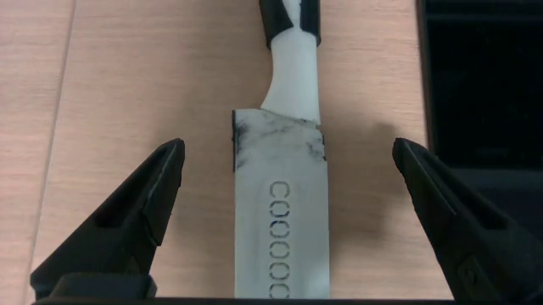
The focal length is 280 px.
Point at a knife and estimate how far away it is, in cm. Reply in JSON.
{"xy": [280, 158], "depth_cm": 12.1}
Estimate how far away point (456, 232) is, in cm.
8.3
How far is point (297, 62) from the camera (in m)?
0.14
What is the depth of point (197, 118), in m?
0.16
